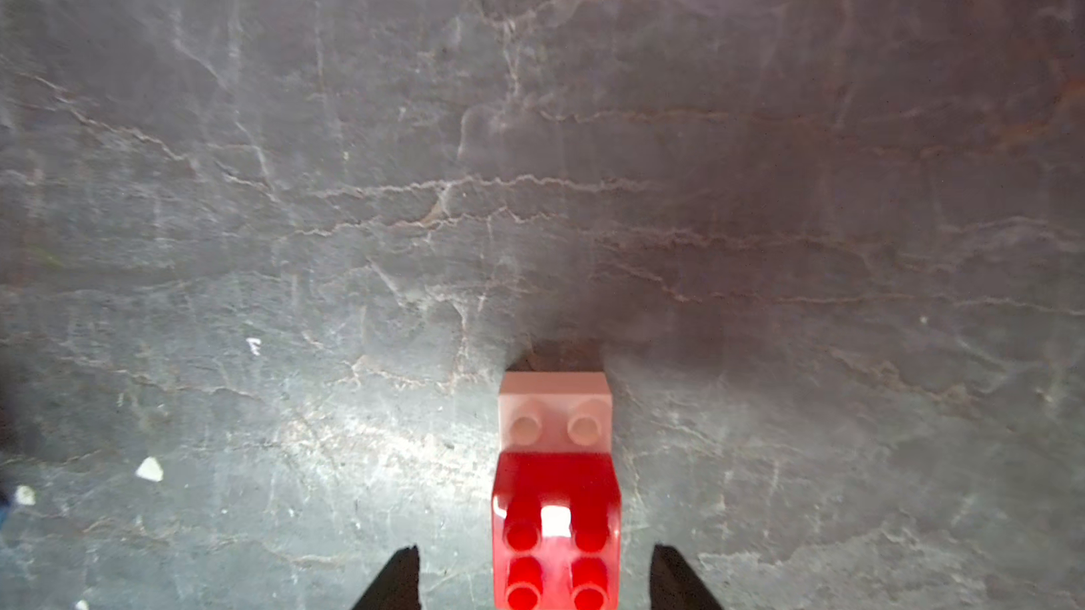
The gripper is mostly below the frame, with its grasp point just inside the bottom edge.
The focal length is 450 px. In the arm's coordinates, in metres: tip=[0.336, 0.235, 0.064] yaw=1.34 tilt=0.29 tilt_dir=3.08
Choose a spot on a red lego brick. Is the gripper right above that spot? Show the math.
Red lego brick: at (557, 493)
Spot straight below the gripper: (534, 540)
Offset right in the picture: about 0.005 m
Offset up in the picture: about 0.008 m
Picture right, in the arm's axes = (cos(yaw), sin(yaw)) = (cos(1.34), sin(1.34)) = (0.229, 0.973)
Picture up, in the arm's axes = (-sin(yaw), cos(yaw)) = (-0.973, 0.229)
Move = offset right * picture right + offset up * picture up = 0.005 * (0.229, 0.973) + 0.008 * (-0.973, 0.229) = (-0.007, 0.007) m
Target = tip + move = (0.336, 0.235) + (-0.007, 0.007) = (0.329, 0.242) m
Distance to move = sqrt((-0.007)^2 + 0.007^2) = 0.010 m
Lined up (within 0.02 m)? 0.010 < 0.02, so yes
